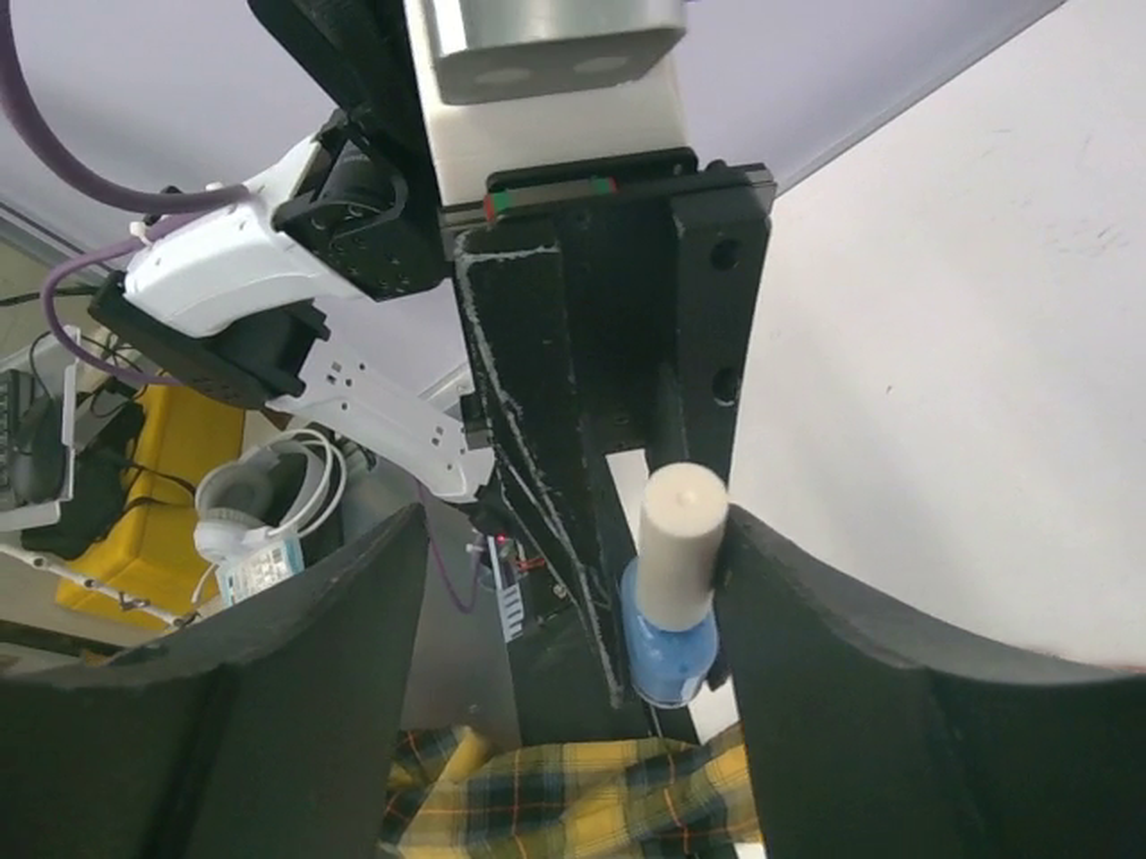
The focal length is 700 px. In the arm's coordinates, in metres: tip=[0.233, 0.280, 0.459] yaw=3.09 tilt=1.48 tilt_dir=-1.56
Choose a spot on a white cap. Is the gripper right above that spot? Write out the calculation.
White cap: pixel (686, 496)
Going straight down, the gripper lands at: (636, 567)
Gap right in the image ≈ 0.031 m
Gap up in the image ≈ -0.008 m, after correcting for the viewing angle (in raw pixels, the point is above the landing spot)
Image right, in the arm's axes = (cos(yaw), sin(yaw)) = (cos(3.09), sin(3.09)) = (-0.999, 0.052)
Image up, in the arm's axes = (-sin(yaw), cos(yaw)) = (-0.052, -0.999)
Move = gap right × image right + gap up × image up = 0.031 × (-0.999, 0.052) + (-0.008) × (-0.052, -0.999) = (-0.031, 0.010) m
Goal = tip + move = (0.233, 0.280) + (-0.031, 0.010) = (0.202, 0.290) m
Distance to move = √((-0.031)² + 0.010²) = 0.033 m
Lined up (within 0.02 m)? 0.033 ≥ 0.02, so no
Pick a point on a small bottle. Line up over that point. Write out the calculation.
Small bottle: pixel (667, 586)
Going straight down, the gripper lands at: (636, 567)
Gap right in the image ≈ 0.019 m
Gap up in the image ≈ -0.018 m
Image right, in the arm's axes = (cos(yaw), sin(yaw)) = (cos(3.09), sin(3.09)) = (-0.999, 0.052)
Image up, in the arm's axes = (-sin(yaw), cos(yaw)) = (-0.052, -0.999)
Move = gap right × image right + gap up × image up = 0.019 × (-0.999, 0.052) + (-0.018) × (-0.052, -0.999) = (-0.018, 0.019) m
Goal = tip + move = (0.233, 0.280) + (-0.018, 0.019) = (0.215, 0.299) m
Distance to move = √((-0.018)² + 0.019²) = 0.026 m
Lined up to begin with (within 0.02 m)? 0.026 ≥ 0.02, so no
